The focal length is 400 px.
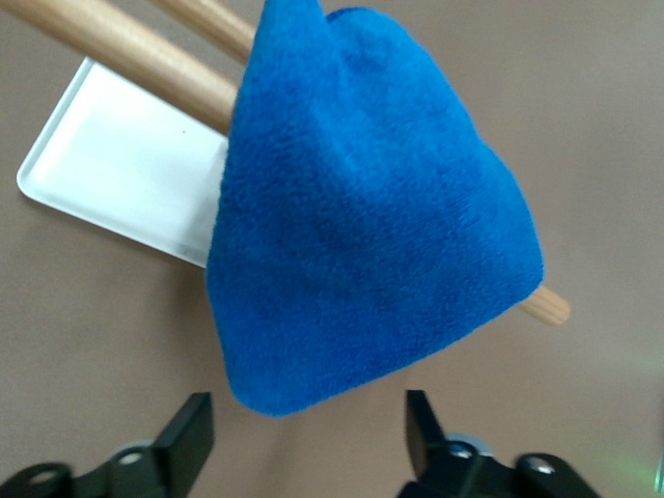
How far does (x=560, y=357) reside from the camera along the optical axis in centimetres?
38.1

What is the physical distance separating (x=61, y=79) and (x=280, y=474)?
0.257 metres

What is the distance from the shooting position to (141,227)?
220mm

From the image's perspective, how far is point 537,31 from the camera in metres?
0.400

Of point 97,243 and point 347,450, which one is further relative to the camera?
point 347,450

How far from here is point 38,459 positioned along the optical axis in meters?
0.194

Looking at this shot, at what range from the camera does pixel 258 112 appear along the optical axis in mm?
112

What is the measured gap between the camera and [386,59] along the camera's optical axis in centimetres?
14.4

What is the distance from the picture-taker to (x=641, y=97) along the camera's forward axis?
0.487 meters

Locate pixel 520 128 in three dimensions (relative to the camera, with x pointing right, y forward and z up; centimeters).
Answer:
(17.5, 37.7, 11.8)

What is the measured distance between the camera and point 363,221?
125 mm

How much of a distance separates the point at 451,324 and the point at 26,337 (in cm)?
20.0

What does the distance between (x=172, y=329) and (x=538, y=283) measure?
188 mm

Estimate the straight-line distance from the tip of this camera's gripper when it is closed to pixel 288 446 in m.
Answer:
0.108

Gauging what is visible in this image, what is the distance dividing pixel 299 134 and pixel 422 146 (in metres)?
0.046

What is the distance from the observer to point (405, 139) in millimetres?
137

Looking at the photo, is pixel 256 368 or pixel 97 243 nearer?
pixel 256 368

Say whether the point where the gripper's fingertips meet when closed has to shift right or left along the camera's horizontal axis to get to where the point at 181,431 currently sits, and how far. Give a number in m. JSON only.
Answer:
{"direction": "left", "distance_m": 0.038}

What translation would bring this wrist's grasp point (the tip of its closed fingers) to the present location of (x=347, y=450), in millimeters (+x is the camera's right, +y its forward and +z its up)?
(18, 106, -71)

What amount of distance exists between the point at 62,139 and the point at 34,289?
78 millimetres

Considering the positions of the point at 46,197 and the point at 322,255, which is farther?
the point at 46,197

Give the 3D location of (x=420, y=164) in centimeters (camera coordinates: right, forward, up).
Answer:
(2.9, 13.5, 3.0)

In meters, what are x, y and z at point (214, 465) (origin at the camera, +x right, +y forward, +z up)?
(-0.070, 0.231, -0.122)

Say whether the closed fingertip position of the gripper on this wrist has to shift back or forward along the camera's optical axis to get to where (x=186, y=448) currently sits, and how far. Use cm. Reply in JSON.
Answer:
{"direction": "back", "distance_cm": 3.6}

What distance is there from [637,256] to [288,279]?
19.15 inches

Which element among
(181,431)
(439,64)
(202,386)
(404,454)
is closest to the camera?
(181,431)

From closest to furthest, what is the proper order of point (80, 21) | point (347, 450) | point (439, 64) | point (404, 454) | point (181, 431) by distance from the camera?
1. point (80, 21)
2. point (181, 431)
3. point (347, 450)
4. point (404, 454)
5. point (439, 64)
